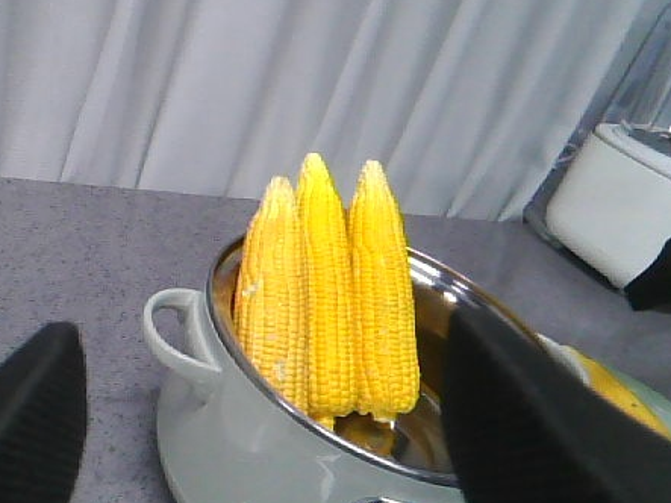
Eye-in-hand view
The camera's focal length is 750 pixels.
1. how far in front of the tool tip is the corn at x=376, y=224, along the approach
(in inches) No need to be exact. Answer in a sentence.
Looking down the gripper's axis, the fingertips are behind the corn at x=376, y=224 by 15 inches.
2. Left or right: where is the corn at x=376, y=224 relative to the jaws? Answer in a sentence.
To line up with the corn at x=376, y=224, the gripper must shift right.
